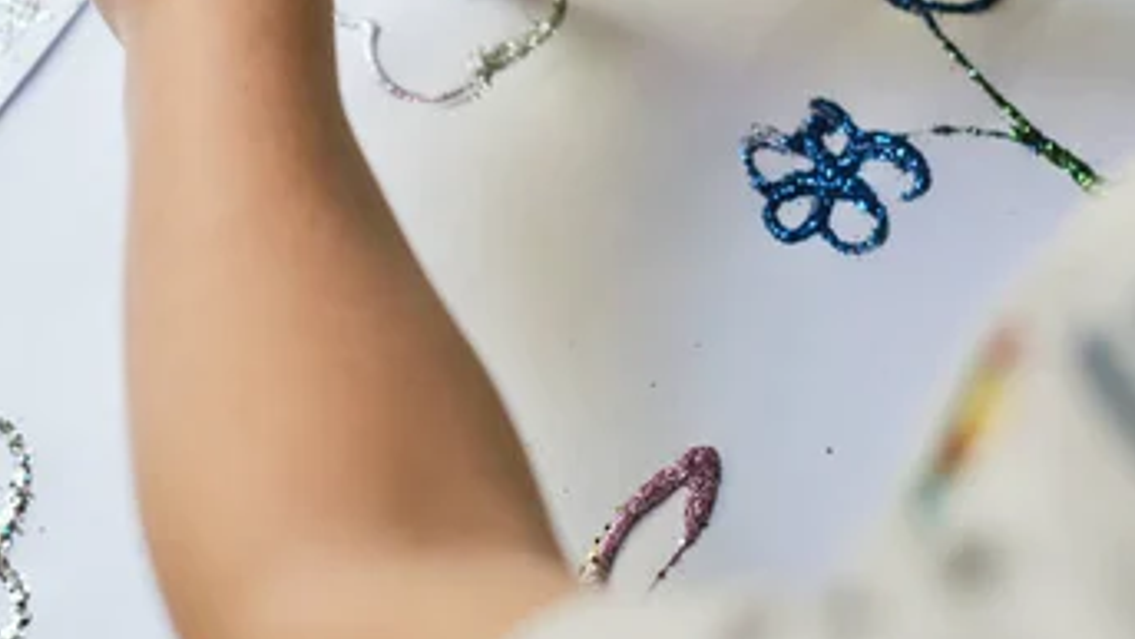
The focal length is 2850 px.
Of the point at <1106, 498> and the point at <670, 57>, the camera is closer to the point at <1106, 498>.
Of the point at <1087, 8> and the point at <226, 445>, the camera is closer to the point at <226, 445>.
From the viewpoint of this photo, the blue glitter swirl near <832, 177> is 48.7 cm away.
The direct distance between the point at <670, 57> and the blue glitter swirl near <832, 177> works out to 4.0 cm.
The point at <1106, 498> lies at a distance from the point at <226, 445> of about 12.5 cm.
